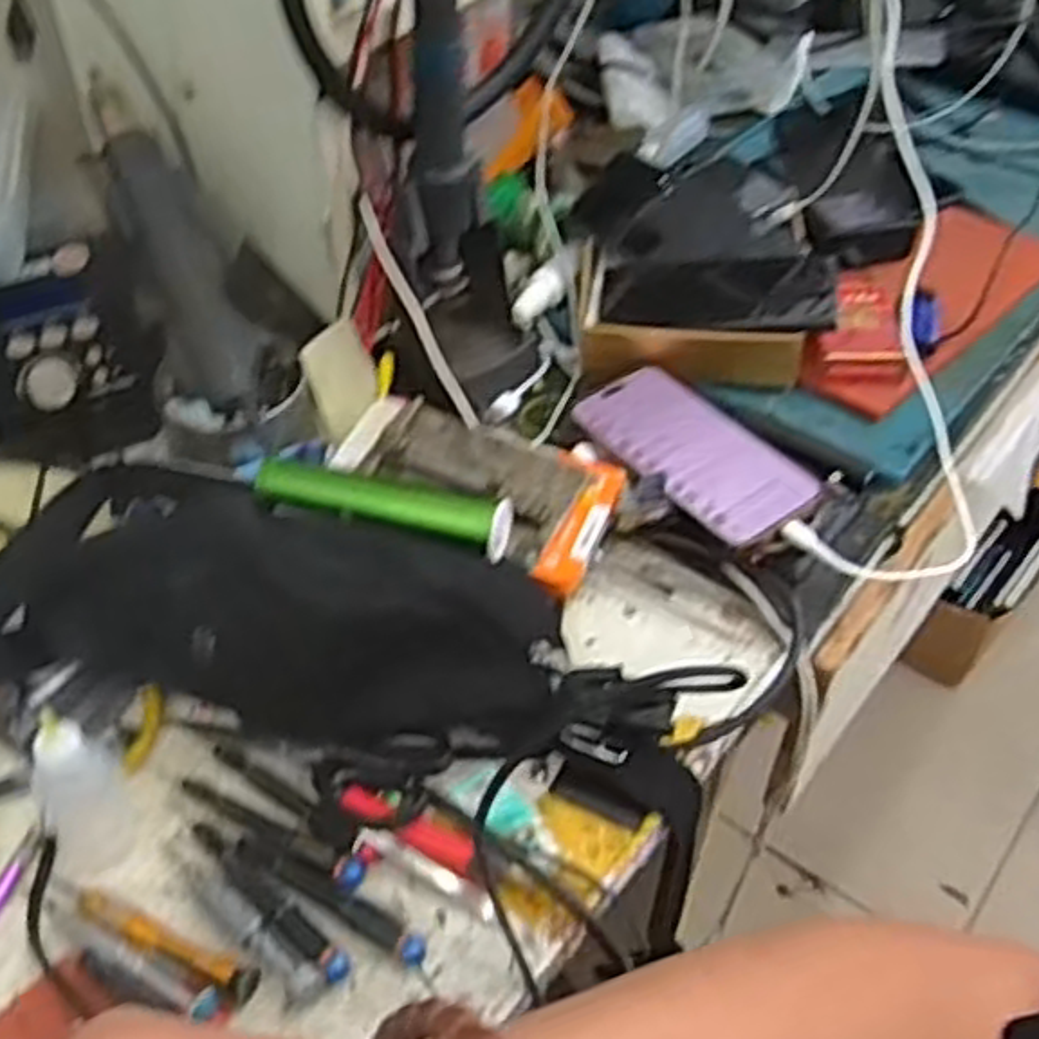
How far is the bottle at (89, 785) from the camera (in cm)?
50.8
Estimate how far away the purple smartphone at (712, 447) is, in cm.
68.8
